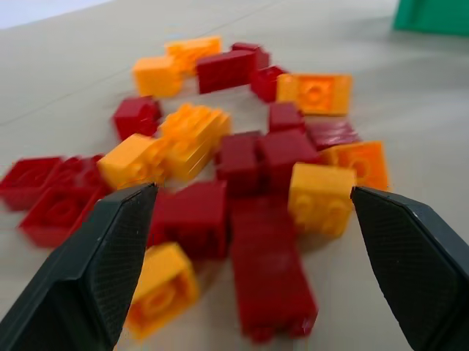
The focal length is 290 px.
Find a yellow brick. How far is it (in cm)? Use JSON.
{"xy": [319, 204], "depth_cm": 13.7}
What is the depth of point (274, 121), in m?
0.193
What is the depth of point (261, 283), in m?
0.116
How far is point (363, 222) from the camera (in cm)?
9.7
